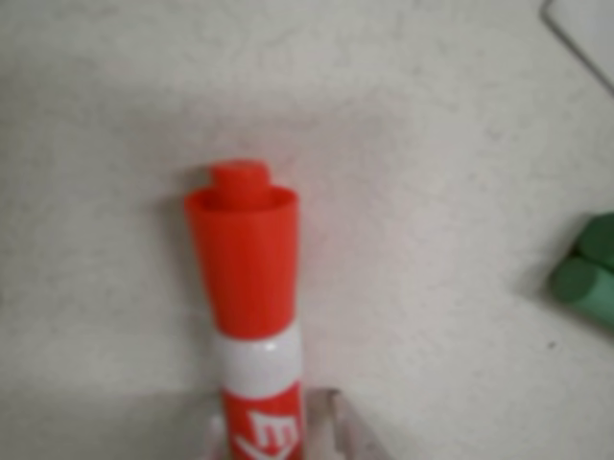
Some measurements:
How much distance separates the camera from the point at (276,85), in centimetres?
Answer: 6.2cm
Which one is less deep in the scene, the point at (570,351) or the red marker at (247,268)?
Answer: The red marker at (247,268)
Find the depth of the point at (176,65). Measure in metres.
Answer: 0.061m
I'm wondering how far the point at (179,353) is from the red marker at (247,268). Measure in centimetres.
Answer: 4.2cm
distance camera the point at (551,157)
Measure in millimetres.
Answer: 68mm
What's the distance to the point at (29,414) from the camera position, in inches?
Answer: 3.6in
